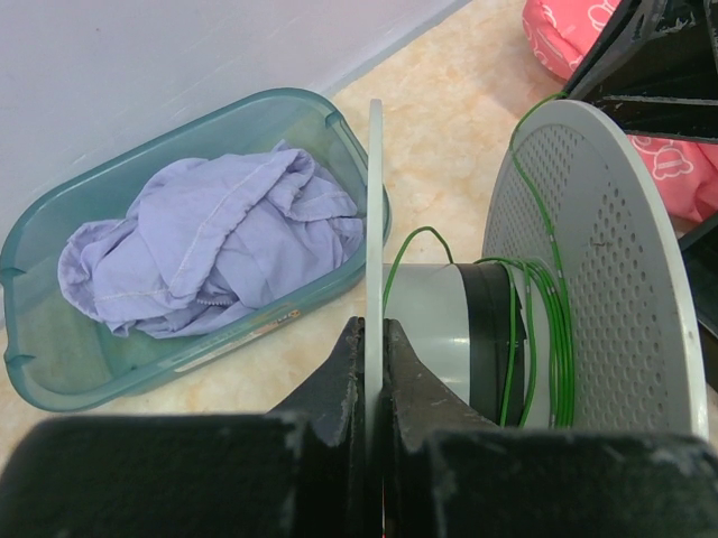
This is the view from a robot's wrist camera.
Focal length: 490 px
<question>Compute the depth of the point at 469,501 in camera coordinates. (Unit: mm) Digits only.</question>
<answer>30</answer>
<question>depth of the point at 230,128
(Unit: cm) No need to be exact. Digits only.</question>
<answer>53</answer>
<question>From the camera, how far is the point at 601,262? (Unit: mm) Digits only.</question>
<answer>127</answer>
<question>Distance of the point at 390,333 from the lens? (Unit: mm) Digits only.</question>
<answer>130</answer>
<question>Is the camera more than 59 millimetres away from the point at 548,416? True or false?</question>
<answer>true</answer>
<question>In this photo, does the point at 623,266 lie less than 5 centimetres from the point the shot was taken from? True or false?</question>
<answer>false</answer>
